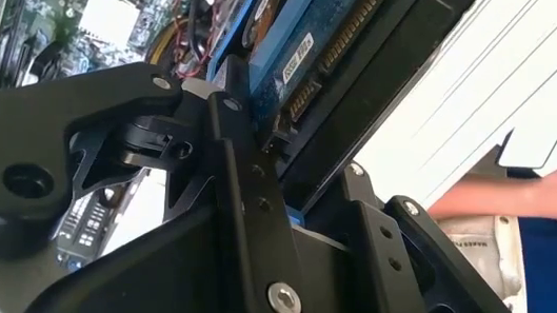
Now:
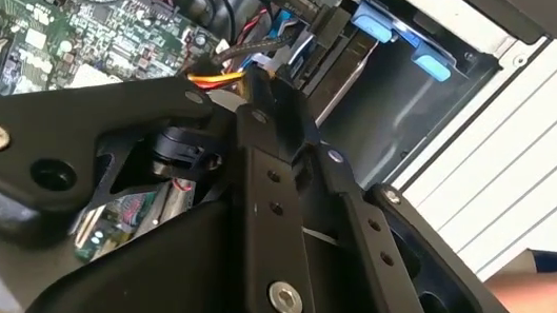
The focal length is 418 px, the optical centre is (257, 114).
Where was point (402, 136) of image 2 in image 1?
hidden
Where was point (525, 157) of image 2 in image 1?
[483, 64]
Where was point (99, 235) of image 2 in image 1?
hidden
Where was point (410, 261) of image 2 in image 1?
on the gripper
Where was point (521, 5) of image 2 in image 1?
out of view
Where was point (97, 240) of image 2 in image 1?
hidden
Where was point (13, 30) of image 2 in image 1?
out of view
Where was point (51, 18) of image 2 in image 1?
out of view
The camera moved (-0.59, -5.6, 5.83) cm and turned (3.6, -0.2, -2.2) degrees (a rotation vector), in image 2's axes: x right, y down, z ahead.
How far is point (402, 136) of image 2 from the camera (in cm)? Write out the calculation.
Same point in image 1: hidden, so can't triangulate
Depth ≈ 21.0 cm
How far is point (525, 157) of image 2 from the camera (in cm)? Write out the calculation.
Same point in image 1: (483, 64)
Lens distortion: small
Corrected for the turn = (483, 64) rotated by (-3.6, 0.2, 2.2) degrees = (485, 99)
Shift in y = 99 − 157 = -58 px
Pixels from centre = 99 − 114 = -15 px
Depth = (focal length × move down − pixels from centre × move ahead) ÷ shift = (418 × (-5.6) − (-15) × 5.83) ÷ (-58) = (-2340.8 − (-87.45)) ÷ (-58) = -2253.35 ÷ (-58) = 38.9 cm
